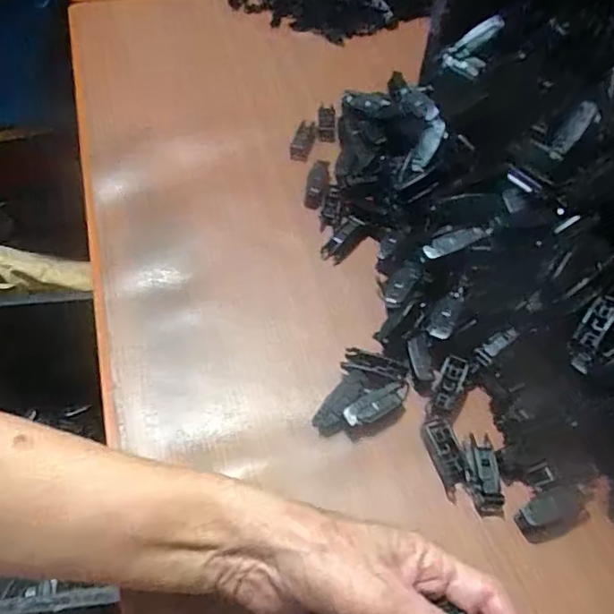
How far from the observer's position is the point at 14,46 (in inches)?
30.94

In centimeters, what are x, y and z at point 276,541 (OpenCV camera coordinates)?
(-1.4, 10.6, 25.3)

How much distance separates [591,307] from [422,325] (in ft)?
0.38

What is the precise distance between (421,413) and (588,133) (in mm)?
251

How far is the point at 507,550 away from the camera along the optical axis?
360 mm

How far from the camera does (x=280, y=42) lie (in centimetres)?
76.5

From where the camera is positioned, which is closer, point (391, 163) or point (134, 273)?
point (134, 273)

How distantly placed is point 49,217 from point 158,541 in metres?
0.85

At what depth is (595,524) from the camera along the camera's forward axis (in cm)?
36.0

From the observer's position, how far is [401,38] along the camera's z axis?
74.9 centimetres

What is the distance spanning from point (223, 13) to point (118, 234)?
0.44 metres

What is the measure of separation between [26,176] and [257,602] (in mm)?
885

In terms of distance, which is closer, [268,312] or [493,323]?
[493,323]

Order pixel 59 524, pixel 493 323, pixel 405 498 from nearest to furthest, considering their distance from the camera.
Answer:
pixel 59 524 < pixel 405 498 < pixel 493 323

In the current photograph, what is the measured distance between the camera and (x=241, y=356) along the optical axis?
17.12 inches

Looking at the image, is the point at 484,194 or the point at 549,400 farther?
the point at 484,194

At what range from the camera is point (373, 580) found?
0.24 meters

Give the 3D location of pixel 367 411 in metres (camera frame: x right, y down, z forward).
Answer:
(0.042, 0.072, 0.388)

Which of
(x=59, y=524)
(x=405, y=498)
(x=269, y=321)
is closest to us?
(x=59, y=524)

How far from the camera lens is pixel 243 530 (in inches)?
10.22

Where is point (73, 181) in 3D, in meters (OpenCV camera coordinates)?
(-0.399, -0.215, 0.962)

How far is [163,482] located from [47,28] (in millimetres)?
745

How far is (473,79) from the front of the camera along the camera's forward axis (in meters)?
0.53
